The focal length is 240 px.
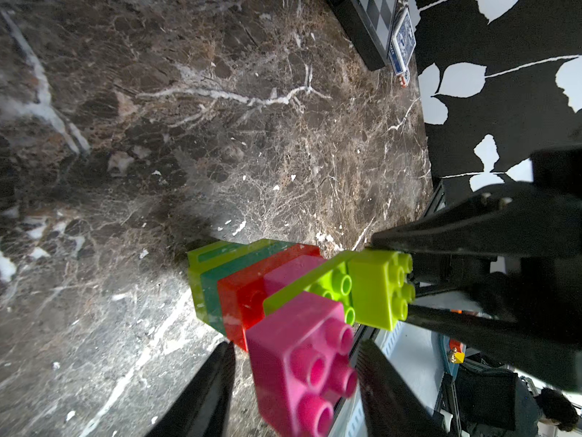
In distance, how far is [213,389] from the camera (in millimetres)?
78

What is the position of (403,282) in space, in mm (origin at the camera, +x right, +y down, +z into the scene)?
(58, 31, 127)

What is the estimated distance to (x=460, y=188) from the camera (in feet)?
2.29

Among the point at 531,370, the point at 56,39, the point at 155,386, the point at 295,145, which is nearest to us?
the point at 531,370

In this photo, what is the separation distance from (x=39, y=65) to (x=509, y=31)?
0.75 m

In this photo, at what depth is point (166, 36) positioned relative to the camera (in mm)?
177

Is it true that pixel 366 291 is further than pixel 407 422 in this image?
Yes

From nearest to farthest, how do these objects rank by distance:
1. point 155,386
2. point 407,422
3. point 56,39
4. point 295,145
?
point 407,422
point 56,39
point 155,386
point 295,145

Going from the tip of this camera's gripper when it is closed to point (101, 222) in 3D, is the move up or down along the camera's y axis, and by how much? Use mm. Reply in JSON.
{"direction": "up", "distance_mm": 46}

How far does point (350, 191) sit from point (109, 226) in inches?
11.49

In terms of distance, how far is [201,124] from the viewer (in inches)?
7.82

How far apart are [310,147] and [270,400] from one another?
0.834 ft

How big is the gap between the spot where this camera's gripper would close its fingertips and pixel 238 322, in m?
0.04

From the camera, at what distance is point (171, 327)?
189 mm

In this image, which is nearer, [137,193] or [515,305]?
[515,305]

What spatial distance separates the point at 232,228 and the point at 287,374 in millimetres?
163

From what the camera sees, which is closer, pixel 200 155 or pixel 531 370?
pixel 531 370

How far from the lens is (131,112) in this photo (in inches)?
6.46

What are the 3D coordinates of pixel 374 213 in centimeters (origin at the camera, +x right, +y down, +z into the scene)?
(14.2, -0.9, 41.5)

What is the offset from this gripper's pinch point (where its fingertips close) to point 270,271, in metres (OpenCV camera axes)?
(-0.012, -0.021, 0.039)

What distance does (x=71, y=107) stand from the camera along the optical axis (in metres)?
0.14

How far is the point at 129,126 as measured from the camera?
6.46 inches

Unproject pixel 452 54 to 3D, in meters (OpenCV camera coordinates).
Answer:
(0.379, -0.362, 0.563)

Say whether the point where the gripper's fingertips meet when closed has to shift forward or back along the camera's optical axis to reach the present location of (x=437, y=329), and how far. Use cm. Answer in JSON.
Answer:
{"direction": "forward", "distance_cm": 2.7}

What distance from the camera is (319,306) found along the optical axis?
9.1cm

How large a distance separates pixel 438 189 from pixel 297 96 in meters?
0.59
